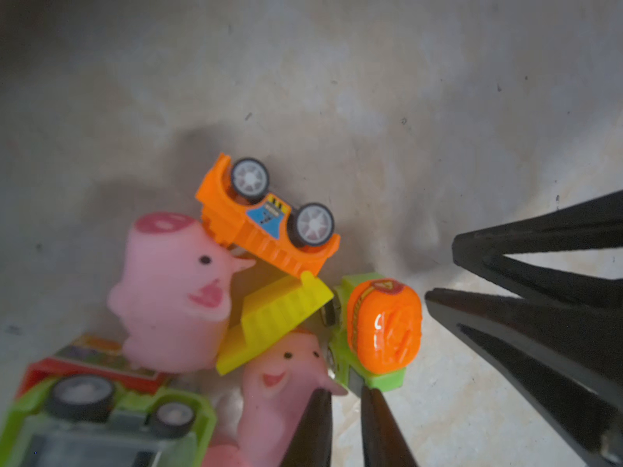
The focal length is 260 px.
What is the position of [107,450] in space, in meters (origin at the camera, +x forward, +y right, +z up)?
(0.069, -0.051, -0.051)

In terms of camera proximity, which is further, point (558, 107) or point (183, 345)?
point (558, 107)

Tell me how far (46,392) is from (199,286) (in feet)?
0.15

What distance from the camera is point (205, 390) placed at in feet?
0.34

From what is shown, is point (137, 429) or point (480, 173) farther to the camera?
point (480, 173)

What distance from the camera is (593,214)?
0.07m

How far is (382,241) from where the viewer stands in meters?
0.12

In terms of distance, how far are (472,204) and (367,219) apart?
0.06m

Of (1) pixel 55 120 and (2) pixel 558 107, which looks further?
(2) pixel 558 107

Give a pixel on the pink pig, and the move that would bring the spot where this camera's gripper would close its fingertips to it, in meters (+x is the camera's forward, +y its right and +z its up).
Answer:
(278, 378), offset (-0.011, -0.019, 0.011)

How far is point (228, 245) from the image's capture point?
0.260ft

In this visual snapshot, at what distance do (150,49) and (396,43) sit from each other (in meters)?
0.09

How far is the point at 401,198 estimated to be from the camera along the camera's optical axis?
11.7cm

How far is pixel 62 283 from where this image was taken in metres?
0.09

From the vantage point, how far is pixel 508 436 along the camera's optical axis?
0.496ft

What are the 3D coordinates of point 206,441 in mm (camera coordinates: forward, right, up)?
(79, -31, -58)

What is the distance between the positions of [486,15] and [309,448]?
0.18 metres

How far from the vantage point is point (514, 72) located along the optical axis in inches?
4.99
